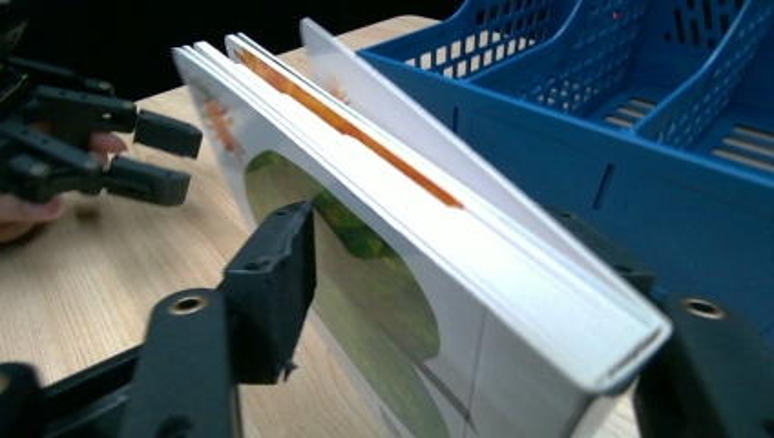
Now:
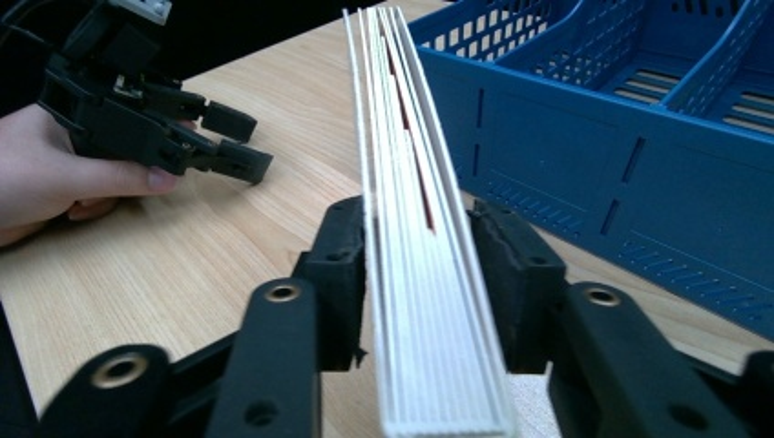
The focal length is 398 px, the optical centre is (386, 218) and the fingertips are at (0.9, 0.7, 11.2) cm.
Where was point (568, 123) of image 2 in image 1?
[539, 145]
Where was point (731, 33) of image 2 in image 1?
[713, 63]
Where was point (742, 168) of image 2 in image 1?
[711, 201]
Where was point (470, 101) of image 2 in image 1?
[445, 118]
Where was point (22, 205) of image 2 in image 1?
out of view
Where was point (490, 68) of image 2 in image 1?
[463, 86]
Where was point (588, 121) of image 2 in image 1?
[558, 144]
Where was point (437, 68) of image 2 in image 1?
[413, 84]
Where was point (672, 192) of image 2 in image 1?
[643, 223]
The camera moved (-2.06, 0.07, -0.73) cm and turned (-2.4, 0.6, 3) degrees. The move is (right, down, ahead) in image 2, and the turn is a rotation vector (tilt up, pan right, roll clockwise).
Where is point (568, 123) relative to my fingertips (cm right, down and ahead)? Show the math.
Same point in image 1: (539, 145)
Lens distortion: small
Without the rotation = (539, 145) rotated by (2.4, -0.6, -3) degrees = (531, 120)
Parallax in x = 531 - 568 = -37 px
Pixels from centre = 531 - 386 = 145 px
Depth = (focal length · move right - pixels from centre · move ahead) / parallax = (398 · (-2.06) - 145 · (-0.73)) / (-37) = (-819.88 - (-105.85)) / (-37) = -714.03 / (-37) = 19.3 cm
Right of the camera = (x - centre x) · depth / focal length = (568 - 386) · 19.3 / 398 = 8.8 cm
Down from the camera = (y - centre y) · depth / focal length = (123 - 218) · 19.3 / 398 = -4.6 cm
Offset = (right, down, depth) - fingertips = (8.8, -4.6, 19.3) - (0.9, 0.7, 11.2) = (7.9, -5.3, 8.1) cm
Would closing now pinch that exact spot? no
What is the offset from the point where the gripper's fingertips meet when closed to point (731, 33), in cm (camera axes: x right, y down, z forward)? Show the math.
Same point in image 1: (713, 63)
Lens distortion: small
Without the rotation = (713, 63) rotated by (2.4, -0.6, -3) degrees = (703, 28)
Parallax in x = 703 - 731 = -28 px
Pixels from centre = 703 - 386 = 317 px
Depth = (focal length · move right - pixels from centre · move ahead) / parallax = (398 · (-2.06) - 317 · (-0.73)) / (-28) = (-819.88 - (-231.41)) / (-28) = -588.47 / (-28) = 21.0 cm
Right of the camera = (x - centre x) · depth / focal length = (731 - 386) · 21.0 / 398 = 18.2 cm
Down from the camera = (y - centre y) · depth / focal length = (33 - 218) · 21.0 / 398 = -9.8 cm
Offset = (right, down, depth) - fingertips = (18.2, -9.8, 21.0) - (0.9, 0.7, 11.2) = (17.3, -10.5, 9.8) cm
Would closing now pinch that exact spot? no
